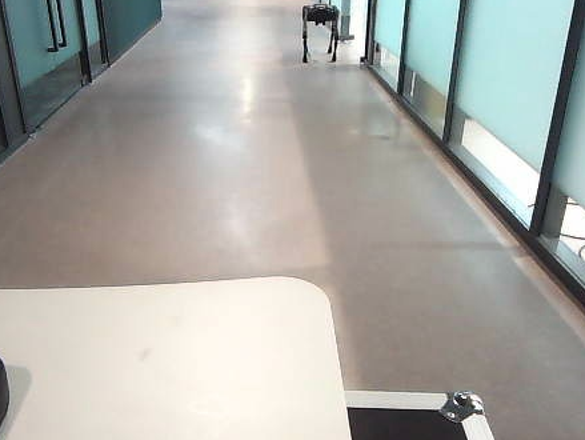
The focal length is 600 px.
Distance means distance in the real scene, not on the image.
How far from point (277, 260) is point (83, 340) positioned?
57.55 inches

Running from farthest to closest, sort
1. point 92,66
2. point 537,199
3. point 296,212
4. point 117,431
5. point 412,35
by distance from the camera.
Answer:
point 92,66 > point 412,35 > point 296,212 > point 537,199 > point 117,431

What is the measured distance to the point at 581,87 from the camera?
5.778ft

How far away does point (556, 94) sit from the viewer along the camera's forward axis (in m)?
1.882

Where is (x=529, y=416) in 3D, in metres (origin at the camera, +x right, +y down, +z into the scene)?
(0.509, 0.425, 1.342)

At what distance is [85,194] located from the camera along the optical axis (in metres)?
2.436

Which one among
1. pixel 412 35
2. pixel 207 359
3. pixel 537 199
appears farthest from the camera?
pixel 412 35

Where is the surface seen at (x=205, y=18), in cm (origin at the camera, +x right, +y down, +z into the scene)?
(-88.0, -204.3, 617.0)

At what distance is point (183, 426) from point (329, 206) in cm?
195.0

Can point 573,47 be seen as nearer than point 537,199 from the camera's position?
Yes

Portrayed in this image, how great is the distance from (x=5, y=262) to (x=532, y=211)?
5.795ft

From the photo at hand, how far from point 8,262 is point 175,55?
130.84 inches

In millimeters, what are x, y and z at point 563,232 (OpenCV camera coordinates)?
(856, 42, 2004)

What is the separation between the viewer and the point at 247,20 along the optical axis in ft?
19.817

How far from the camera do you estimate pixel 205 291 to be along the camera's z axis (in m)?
0.579

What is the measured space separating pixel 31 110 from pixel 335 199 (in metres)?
1.750

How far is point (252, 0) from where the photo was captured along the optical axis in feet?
22.555

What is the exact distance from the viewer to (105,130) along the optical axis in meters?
3.189

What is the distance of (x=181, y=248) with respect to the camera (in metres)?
2.028

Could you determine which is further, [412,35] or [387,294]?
[412,35]

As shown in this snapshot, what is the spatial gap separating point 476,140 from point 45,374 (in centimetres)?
245.5

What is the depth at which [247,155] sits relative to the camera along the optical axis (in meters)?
2.858
